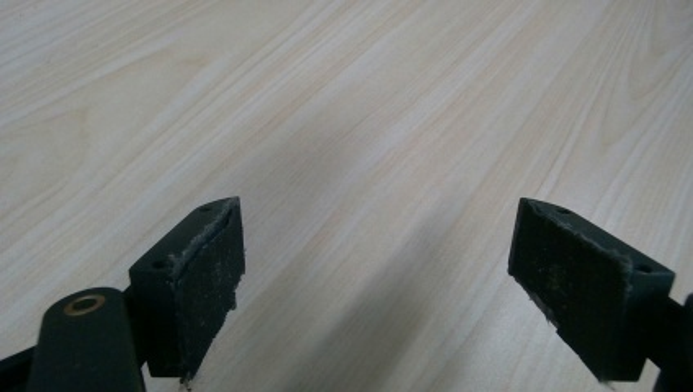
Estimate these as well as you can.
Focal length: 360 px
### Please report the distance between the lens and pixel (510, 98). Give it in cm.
17.5cm

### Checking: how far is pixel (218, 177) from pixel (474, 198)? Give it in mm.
106mm

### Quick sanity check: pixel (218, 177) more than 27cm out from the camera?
nope

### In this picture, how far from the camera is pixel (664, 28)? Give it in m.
0.210m

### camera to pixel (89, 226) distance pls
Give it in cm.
12.8cm

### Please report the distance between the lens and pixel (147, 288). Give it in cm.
6.0cm

